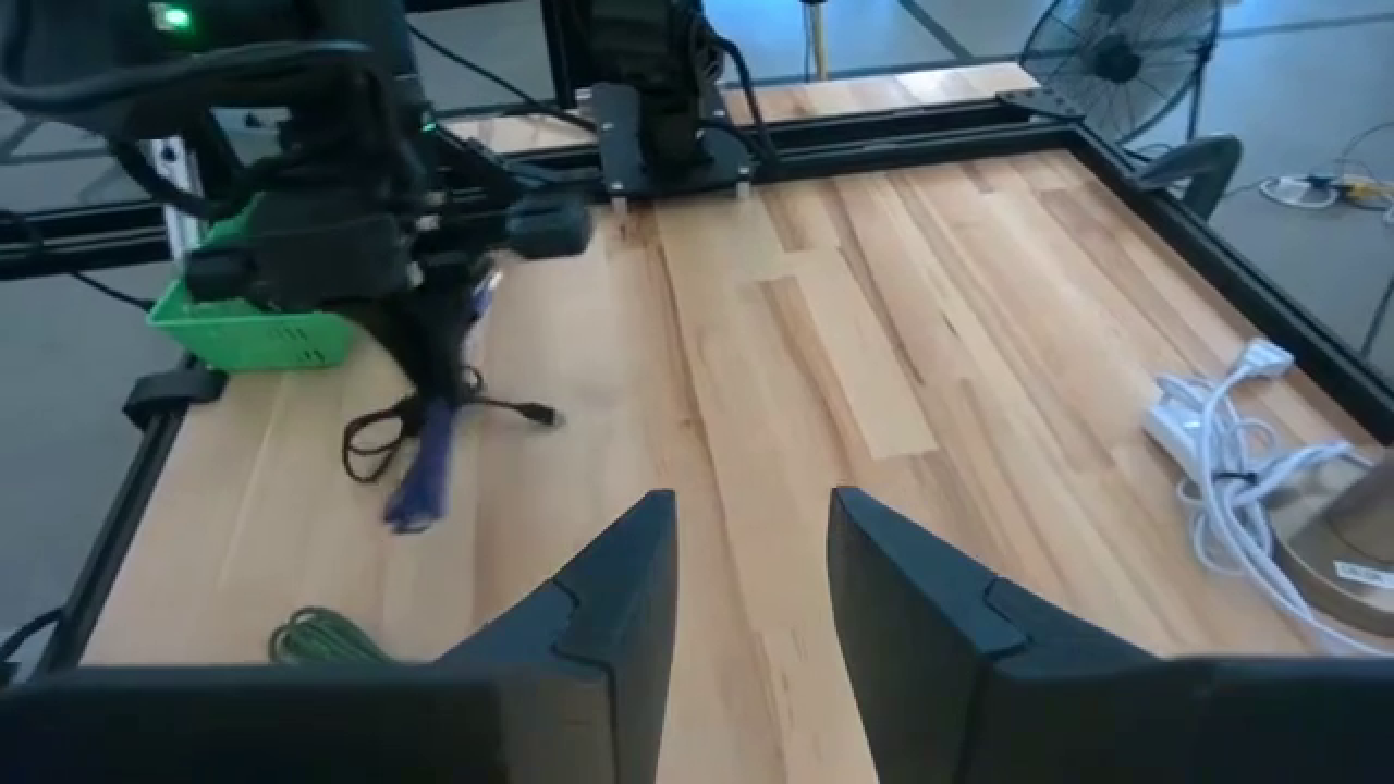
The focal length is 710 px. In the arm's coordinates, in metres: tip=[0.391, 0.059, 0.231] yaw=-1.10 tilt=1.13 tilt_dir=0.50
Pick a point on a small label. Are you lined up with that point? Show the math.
Small label: at (1353, 573)
Where the gripper would land if lowered vertically: below the picture
Error right in the picture ~ 0.296 m
Error up in the picture ~ 0.113 m
Picture right, in the arm's axes = (cos(yaw), sin(yaw)) = (cos(-1.10), sin(-1.10)) = (0.454, -0.891)
Picture up, in the arm's axes = (-sin(yaw), cos(yaw)) = (0.891, 0.454)
Move = error right * picture right + error up * picture up = 0.296 * (0.454, -0.891) + 0.113 * (0.891, 0.454) = (0.235, -0.212) m
New position = tip + move = (0.391, 0.059) + (0.235, -0.212) = (0.626, -0.153) m
Length of the move = sqrt(0.235**2 + (-0.212)**2) = 0.316 m
Lined up (within 0.02 m)? 0.316 >= 0.02, so no
